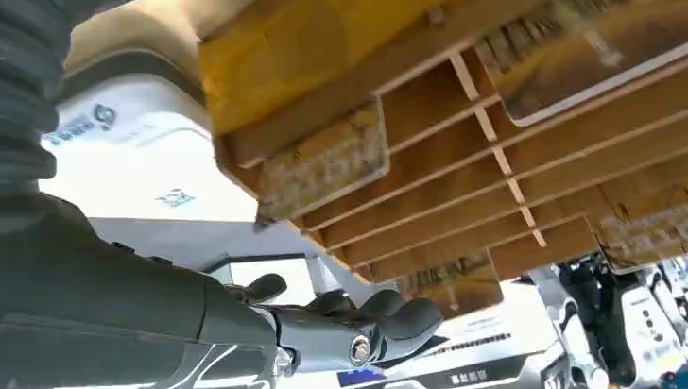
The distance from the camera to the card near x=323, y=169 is 142 mm.
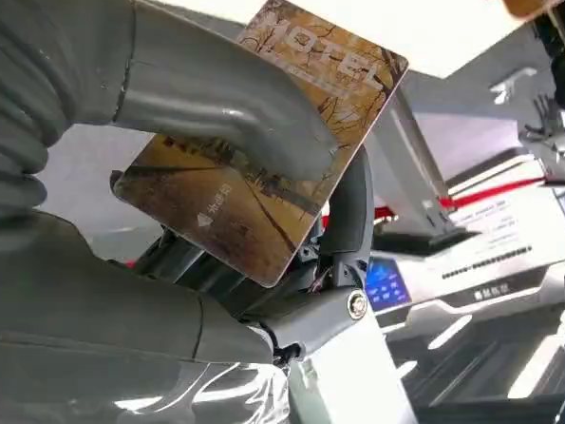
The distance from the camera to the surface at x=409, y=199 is 1412 mm.
